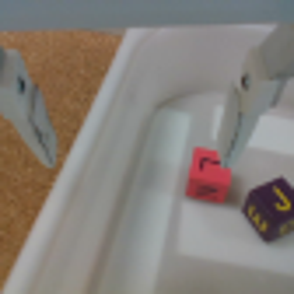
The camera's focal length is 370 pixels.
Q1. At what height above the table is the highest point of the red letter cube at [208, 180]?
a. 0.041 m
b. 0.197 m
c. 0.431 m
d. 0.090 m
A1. a

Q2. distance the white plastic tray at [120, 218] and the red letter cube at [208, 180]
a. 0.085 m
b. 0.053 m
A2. a

